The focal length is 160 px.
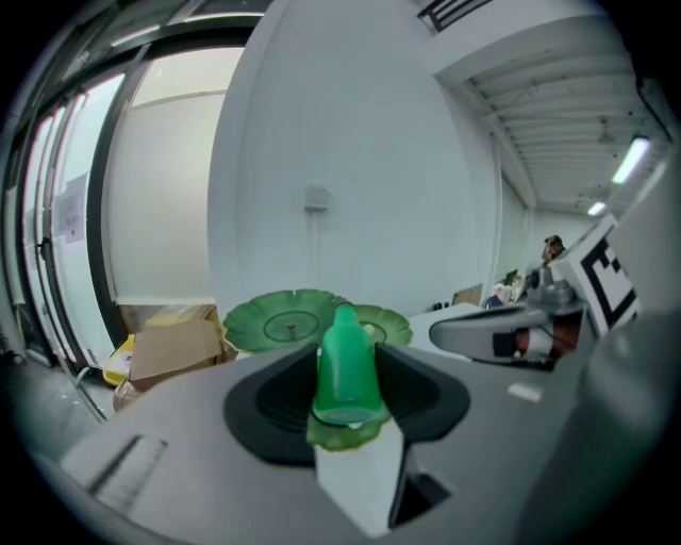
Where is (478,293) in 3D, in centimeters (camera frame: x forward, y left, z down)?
(128.9, -134.8, 27.6)

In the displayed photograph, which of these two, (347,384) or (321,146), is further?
(321,146)

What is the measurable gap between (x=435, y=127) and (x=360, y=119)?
1.916 feet

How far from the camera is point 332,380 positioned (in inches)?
3.01

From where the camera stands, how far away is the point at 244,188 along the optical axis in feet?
1.47

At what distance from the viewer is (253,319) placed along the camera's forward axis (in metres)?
0.20

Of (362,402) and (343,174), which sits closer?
(362,402)

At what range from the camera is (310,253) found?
0.58 m

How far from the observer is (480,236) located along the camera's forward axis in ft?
3.75

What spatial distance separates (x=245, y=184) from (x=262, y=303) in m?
0.43

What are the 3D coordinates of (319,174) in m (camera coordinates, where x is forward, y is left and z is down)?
(0.540, 0.079, -0.335)

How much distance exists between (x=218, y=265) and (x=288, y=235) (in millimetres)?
254

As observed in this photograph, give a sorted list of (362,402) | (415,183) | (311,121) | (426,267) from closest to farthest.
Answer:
1. (362,402)
2. (311,121)
3. (415,183)
4. (426,267)

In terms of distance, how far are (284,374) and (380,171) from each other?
0.76m

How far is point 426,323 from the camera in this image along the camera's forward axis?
0.64 meters

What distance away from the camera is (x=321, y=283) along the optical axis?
2.049 feet

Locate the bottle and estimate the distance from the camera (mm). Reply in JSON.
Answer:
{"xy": [346, 367], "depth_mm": 83}

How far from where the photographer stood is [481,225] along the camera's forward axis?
3.706 ft
